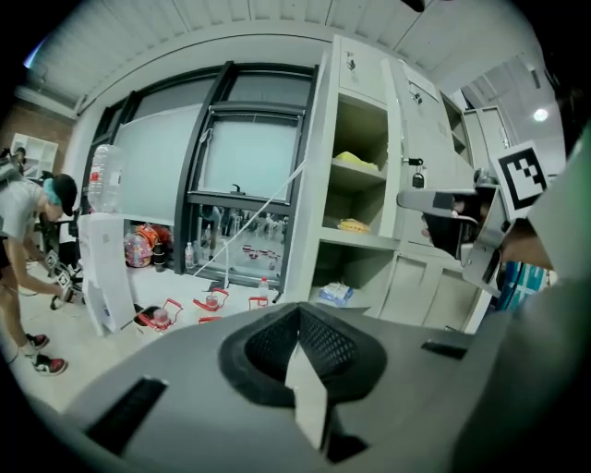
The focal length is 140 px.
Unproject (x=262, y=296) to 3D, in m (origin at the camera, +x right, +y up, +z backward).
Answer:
(-0.190, -0.364, -0.778)

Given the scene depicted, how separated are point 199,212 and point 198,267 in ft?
1.603

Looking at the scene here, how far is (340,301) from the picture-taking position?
0.402 meters

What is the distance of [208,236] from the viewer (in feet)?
3.647

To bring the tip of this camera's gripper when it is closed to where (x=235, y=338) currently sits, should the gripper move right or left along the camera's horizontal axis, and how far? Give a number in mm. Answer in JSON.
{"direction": "left", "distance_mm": 38}

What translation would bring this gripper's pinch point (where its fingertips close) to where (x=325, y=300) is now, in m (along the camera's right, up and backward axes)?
(0.090, -0.156, -0.304)

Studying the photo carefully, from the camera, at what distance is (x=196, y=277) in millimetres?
985

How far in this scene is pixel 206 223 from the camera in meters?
1.094

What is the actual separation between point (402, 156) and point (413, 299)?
41.8cm

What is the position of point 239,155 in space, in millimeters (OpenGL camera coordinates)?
(-440, 638, -985)

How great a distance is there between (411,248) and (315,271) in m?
0.436

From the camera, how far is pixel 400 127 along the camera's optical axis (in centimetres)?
31.6

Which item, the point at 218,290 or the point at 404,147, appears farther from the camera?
the point at 218,290

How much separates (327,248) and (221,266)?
965mm

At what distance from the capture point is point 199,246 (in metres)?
1.114

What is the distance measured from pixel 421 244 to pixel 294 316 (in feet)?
1.612

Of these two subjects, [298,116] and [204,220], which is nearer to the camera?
[298,116]

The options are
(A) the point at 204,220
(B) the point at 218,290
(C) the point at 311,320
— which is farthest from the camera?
(A) the point at 204,220

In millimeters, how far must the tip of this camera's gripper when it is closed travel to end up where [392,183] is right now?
407

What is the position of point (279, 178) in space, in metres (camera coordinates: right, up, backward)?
(-0.116, 0.430, -1.013)

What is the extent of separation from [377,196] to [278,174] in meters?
0.754

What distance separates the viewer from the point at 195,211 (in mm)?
1045

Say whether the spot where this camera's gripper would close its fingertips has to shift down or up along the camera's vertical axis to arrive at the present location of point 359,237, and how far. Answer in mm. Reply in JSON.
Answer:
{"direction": "up", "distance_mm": 46}

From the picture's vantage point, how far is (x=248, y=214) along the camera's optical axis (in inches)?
41.73

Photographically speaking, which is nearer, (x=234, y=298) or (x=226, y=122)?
(x=234, y=298)

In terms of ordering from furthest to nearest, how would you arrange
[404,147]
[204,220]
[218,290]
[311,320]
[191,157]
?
[204,220]
[191,157]
[218,290]
[404,147]
[311,320]

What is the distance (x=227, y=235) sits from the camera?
1107 mm
